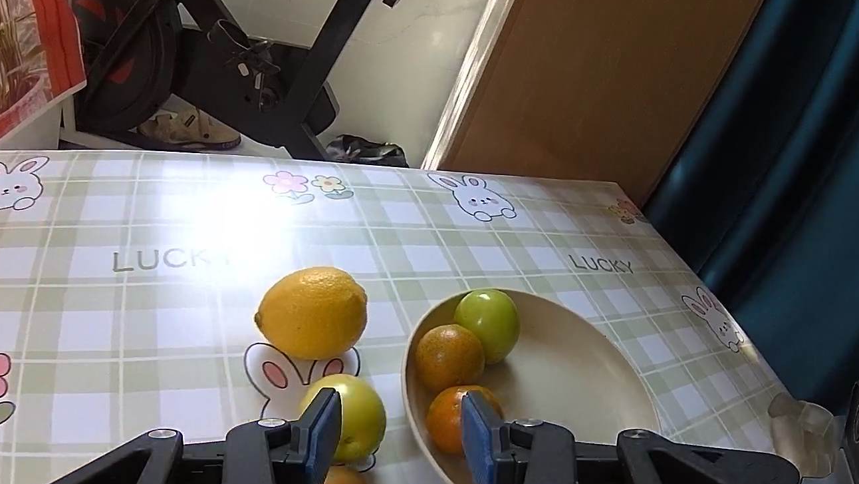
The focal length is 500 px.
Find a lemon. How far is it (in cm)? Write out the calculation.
Pixel: (314, 312)
Edge pixels: (279, 349), (351, 276)
Apparent size = √((351 - 279)² + (349 - 276)²) = 103 px
Physical size ≈ 5.8 cm
Depth = focal length · physical size / apparent size = 500 · 5.8 / 103 = 28.2 cm
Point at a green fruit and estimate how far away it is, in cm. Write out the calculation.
Pixel: (487, 312)
Edge pixels: (469, 292), (511, 348)
Apparent size = √((511 - 469)² + (348 - 292)²) = 70 px
Physical size ≈ 4.6 cm
Depth = focal length · physical size / apparent size = 500 · 4.6 / 70 = 32.9 cm
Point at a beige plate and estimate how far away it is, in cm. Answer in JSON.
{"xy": [565, 375], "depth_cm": 35.0}
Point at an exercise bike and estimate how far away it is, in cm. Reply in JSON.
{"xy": [269, 90], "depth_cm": 97.4}
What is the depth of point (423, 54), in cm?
115.7
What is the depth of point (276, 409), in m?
0.268
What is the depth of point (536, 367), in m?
0.348
